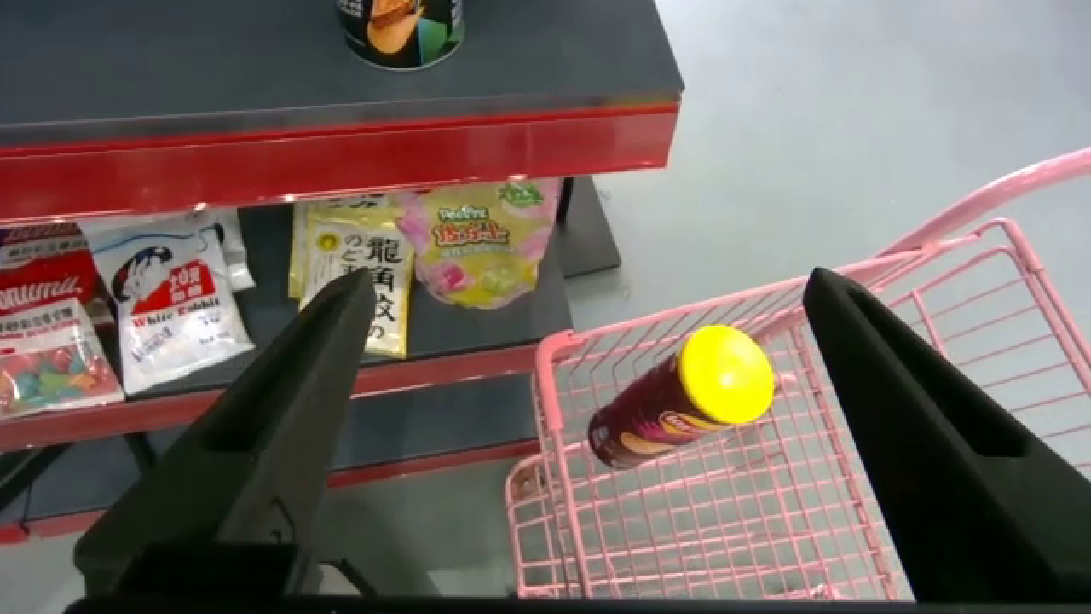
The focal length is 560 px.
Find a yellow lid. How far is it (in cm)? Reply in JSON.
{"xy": [725, 369], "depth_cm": 37.4}
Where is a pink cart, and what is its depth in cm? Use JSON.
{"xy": [744, 519], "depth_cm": 110.9}
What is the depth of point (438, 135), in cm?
29.2
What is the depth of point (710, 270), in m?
1.389
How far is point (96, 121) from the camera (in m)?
0.260
